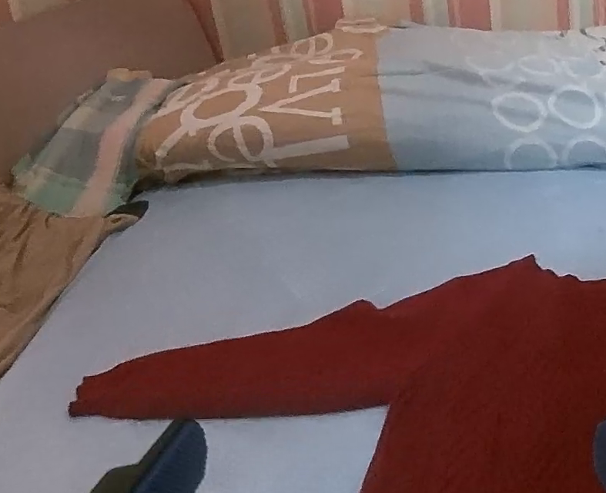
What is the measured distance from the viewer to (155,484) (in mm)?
90

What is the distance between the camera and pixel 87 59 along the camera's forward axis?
1249mm

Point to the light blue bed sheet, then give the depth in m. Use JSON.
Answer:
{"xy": [282, 273], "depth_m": 0.650}

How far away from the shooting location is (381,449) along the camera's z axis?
14.25 inches

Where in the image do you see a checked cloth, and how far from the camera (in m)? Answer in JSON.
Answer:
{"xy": [89, 157], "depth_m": 1.077}

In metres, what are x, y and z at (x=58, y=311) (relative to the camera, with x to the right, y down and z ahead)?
(-0.418, 0.100, 0.722)

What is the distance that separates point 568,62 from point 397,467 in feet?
2.72

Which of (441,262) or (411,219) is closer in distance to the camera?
(441,262)

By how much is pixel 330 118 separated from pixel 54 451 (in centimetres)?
68.3

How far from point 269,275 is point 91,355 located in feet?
0.91

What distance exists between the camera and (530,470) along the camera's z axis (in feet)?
1.00

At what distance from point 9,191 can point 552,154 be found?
1.13m

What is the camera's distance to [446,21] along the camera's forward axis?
151.2cm

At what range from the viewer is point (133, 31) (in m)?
1.44

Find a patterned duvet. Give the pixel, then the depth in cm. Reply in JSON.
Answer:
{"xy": [474, 111], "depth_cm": 74.5}

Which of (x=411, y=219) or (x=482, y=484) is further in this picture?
(x=411, y=219)

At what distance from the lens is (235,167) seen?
3.215 ft

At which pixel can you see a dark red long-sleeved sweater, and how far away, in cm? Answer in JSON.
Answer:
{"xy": [520, 388], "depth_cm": 37.5}

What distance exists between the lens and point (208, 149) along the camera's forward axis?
3.106 ft

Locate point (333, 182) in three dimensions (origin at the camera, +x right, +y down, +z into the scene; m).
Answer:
(0.054, -0.118, 0.867)

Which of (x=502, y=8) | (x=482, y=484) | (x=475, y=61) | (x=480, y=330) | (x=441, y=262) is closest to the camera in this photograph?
(x=482, y=484)
